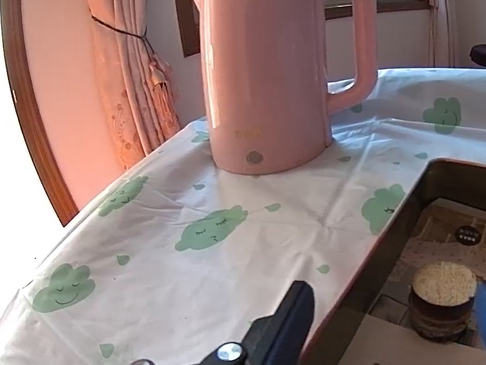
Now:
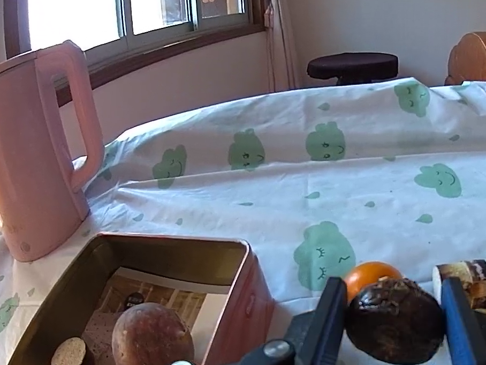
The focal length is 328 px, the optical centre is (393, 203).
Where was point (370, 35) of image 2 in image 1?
out of view
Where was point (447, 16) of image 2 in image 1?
out of view
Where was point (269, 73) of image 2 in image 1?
[430, 51]
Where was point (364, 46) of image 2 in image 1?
out of view
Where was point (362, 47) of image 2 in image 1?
out of view
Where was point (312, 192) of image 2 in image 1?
out of view
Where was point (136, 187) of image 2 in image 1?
[406, 126]
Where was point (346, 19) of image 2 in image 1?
out of view
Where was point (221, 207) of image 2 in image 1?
out of view
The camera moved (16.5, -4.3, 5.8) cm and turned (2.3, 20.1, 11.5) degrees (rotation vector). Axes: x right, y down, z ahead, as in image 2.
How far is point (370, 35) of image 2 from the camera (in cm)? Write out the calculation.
Same point in image 1: out of view, so can't triangulate
Depth ≈ 221.5 cm
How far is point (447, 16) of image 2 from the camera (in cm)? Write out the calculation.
Same point in image 1: out of view, so can't triangulate
Depth ≈ 210.2 cm
